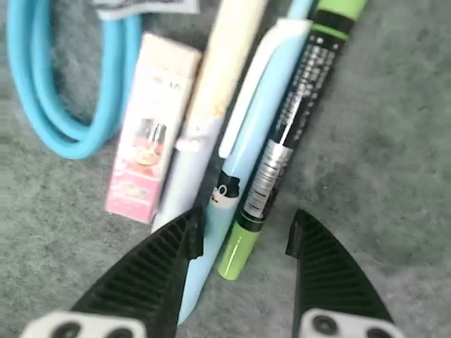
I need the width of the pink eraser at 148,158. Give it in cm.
1.6 cm

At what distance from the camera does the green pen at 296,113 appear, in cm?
10.5 cm

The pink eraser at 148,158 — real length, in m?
0.059 m

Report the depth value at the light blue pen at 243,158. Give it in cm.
11.1 cm

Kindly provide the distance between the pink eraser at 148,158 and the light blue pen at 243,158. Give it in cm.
3.2 cm

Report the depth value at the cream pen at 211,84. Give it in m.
0.097 m

